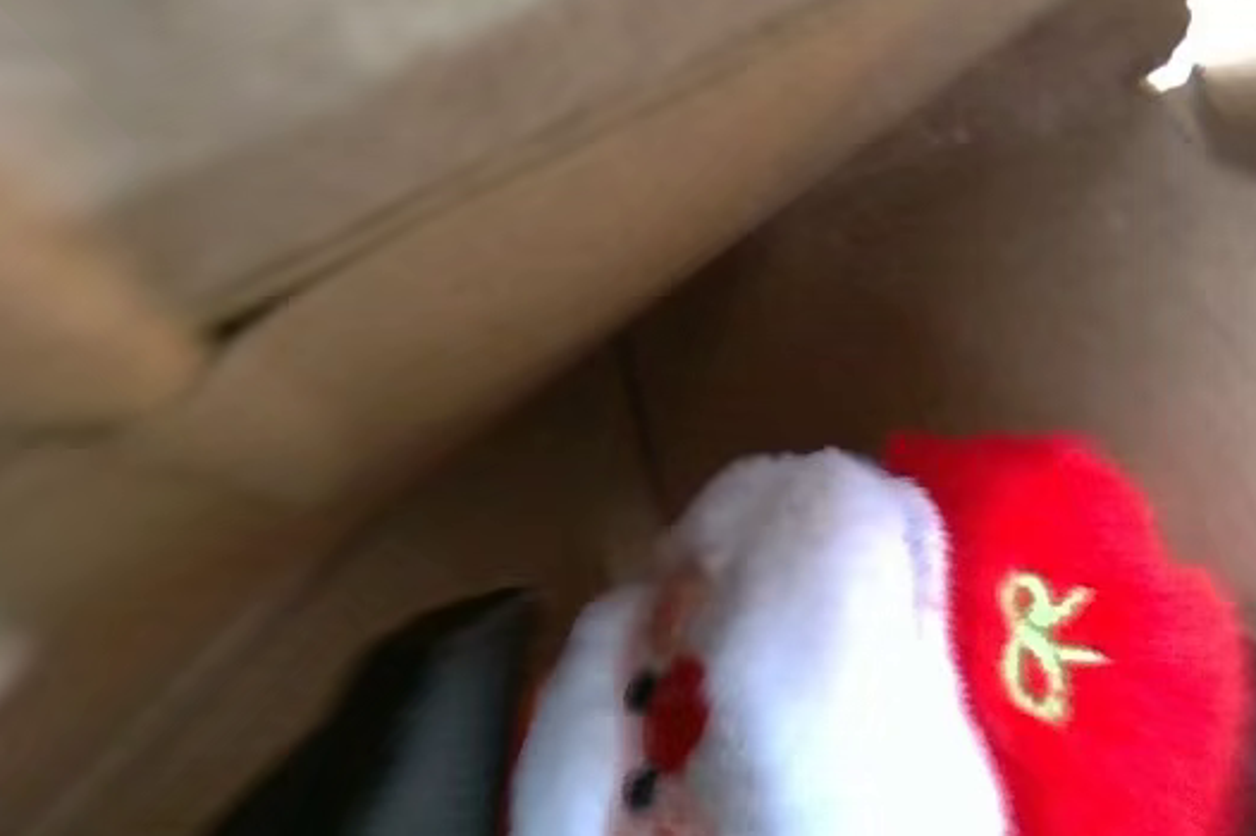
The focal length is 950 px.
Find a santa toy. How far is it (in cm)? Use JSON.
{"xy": [877, 796], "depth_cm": 6.4}
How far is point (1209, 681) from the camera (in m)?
0.067
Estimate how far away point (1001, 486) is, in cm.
8.0
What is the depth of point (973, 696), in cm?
6.9
